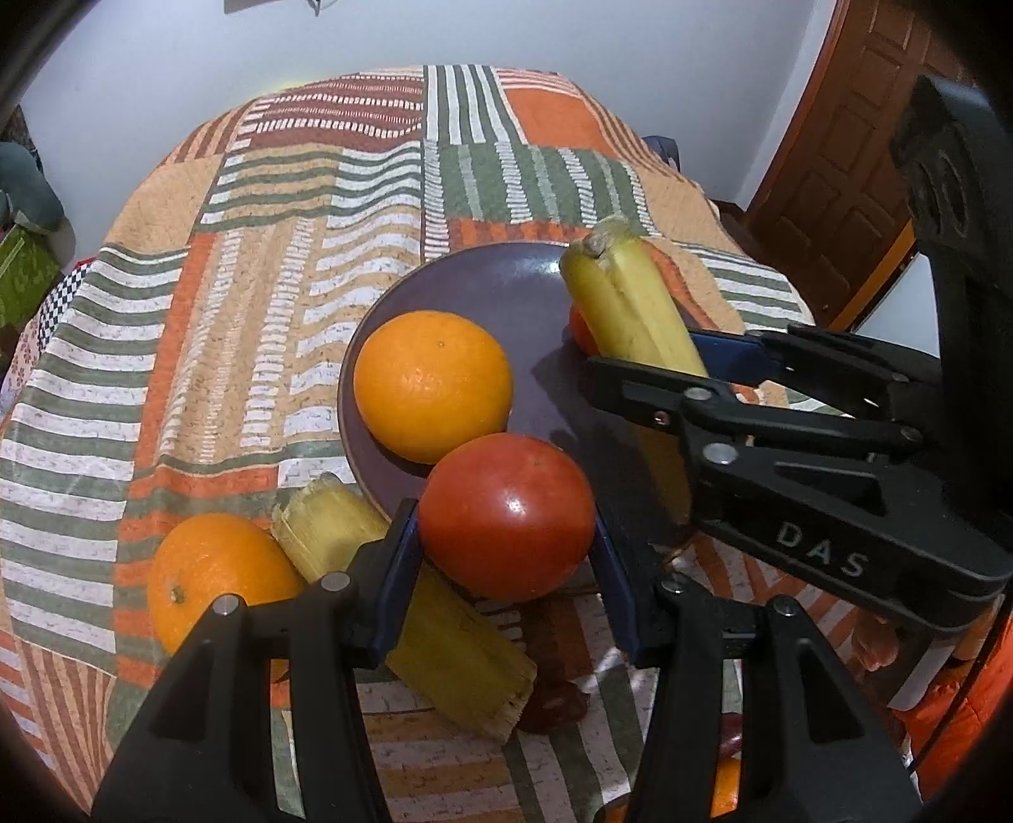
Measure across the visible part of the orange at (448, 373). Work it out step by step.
Physical size: about 6.0 cm
Edges: (360, 416), (501, 349)
Apparent size = sqrt((501 - 360)^2 + (416 - 349)^2) = 156 px
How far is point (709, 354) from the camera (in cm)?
13.2
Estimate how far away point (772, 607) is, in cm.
6.0
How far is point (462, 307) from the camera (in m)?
0.202
